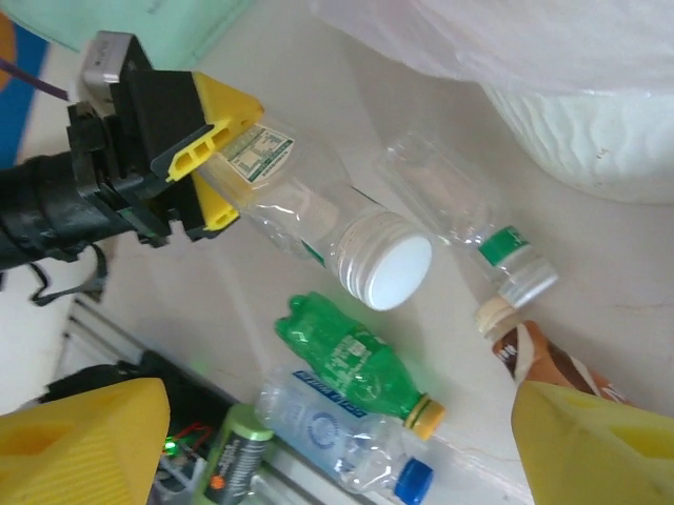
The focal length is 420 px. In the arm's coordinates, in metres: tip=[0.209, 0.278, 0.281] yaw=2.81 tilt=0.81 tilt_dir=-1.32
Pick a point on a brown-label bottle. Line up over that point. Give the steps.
Brown-label bottle: pixel (530, 357)
Going straight down, the gripper lands at: (505, 352)
Offset right in the picture ≈ 0.017 m
Offset up in the picture ≈ -0.003 m
Picture right, in the arm's axes = (cos(yaw), sin(yaw)) = (cos(2.81), sin(2.81)) = (-0.946, 0.326)
Picture up, in the arm's axes = (-sin(yaw), cos(yaw)) = (-0.326, -0.946)
Move = offset right × picture right + offset up × picture up = 0.017 × (-0.946, 0.326) + (-0.003) × (-0.326, -0.946) = (-0.015, 0.008) m
New position = tip + move = (0.209, 0.278) + (-0.015, 0.008) = (0.194, 0.286) m
Distance to move = √((-0.015)² + 0.008²) = 0.017 m
Lined up to begin with (within 0.02 m)? 0.017 < 0.02, so yes
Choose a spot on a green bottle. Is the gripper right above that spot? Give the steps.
Green bottle: pixel (354, 362)
Going straight down, the gripper lands at: (505, 352)
Offset right in the picture ≈ -0.110 m
Offset up in the picture ≈ -0.009 m
Picture right, in the arm's axes = (cos(yaw), sin(yaw)) = (cos(2.81), sin(2.81)) = (-0.946, 0.326)
Picture up, in the arm's axes = (-sin(yaw), cos(yaw)) = (-0.326, -0.946)
Move = offset right × picture right + offset up × picture up = -0.110 × (-0.946, 0.326) + (-0.009) × (-0.326, -0.946) = (0.107, -0.027) m
New position = tip + move = (0.209, 0.278) + (0.107, -0.027) = (0.316, 0.251) m
Distance to move = √(0.107² + (-0.027)²) = 0.110 m
Lined up (within 0.02 m)? 0.110 ≥ 0.02, so no
